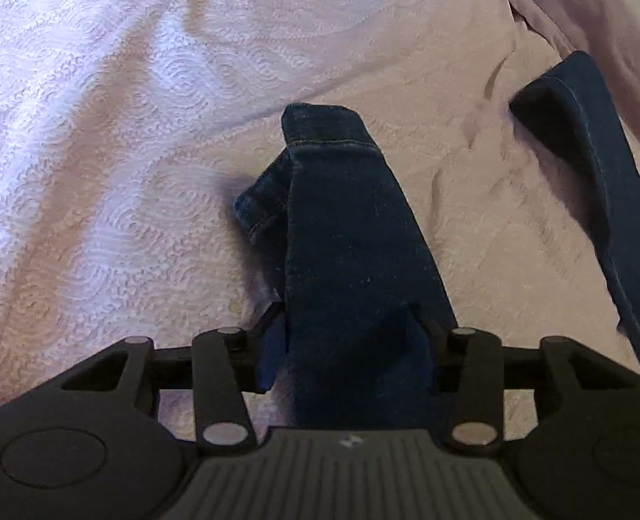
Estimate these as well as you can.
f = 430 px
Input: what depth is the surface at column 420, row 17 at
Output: It's about 31.1 centimeters away.
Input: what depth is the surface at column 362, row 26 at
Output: It's about 27.6 centimeters away.
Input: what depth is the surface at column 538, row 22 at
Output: It's about 38.1 centimeters away.
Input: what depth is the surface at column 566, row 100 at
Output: It's about 28.3 centimeters away.
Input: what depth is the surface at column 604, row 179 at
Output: It's about 29.0 centimeters away.
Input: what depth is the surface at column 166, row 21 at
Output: It's about 19.8 centimeters away.
